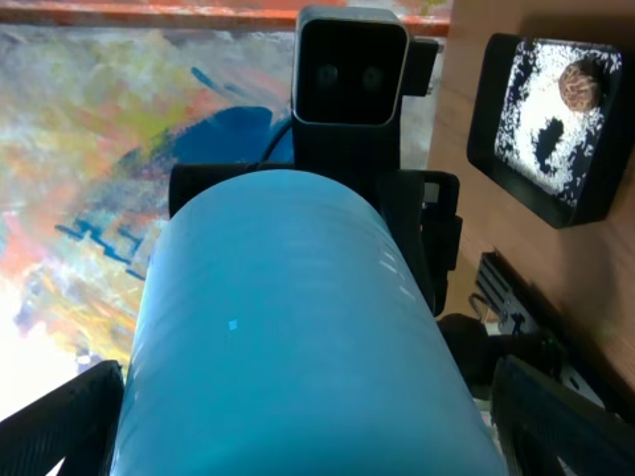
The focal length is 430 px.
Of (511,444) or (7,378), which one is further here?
(7,378)

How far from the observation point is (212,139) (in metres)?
0.931

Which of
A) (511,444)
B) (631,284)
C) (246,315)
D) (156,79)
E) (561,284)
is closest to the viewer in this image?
(246,315)

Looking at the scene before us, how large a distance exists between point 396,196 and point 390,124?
0.037 meters

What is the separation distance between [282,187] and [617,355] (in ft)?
1.576

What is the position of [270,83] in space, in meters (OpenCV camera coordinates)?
(-0.098, -0.320, 0.885)

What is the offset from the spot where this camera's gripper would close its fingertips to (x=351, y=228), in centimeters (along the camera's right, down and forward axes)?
(1.1, -3.7, 0.4)

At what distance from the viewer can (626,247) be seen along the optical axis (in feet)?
1.409

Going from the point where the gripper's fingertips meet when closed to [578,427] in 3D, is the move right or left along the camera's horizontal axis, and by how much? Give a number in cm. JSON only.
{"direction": "right", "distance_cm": 4.8}

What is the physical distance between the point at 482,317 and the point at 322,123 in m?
0.563

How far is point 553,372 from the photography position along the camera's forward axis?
49.8cm

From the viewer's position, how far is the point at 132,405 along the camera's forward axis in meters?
0.070

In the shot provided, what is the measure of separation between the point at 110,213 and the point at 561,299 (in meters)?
0.923

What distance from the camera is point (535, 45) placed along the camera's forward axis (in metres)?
0.558

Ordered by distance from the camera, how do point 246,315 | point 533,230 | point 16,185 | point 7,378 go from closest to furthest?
point 246,315
point 533,230
point 16,185
point 7,378

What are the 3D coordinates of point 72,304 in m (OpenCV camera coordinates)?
(-0.652, 0.177, 1.115)

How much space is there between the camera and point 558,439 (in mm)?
80

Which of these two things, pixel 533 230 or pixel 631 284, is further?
pixel 533 230

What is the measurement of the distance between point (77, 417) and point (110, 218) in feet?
3.348

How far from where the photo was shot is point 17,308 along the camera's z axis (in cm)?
110.5

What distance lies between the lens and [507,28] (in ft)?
2.069

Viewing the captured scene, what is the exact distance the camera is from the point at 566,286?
517 mm

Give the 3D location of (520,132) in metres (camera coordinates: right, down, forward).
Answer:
(0.280, -0.145, 0.598)

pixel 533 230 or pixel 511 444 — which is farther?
pixel 533 230

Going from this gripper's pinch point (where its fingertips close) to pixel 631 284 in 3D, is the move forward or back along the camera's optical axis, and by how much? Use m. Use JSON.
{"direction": "forward", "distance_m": 0.328}

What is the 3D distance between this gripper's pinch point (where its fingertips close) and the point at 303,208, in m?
0.041

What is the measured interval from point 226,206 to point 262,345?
0.044m
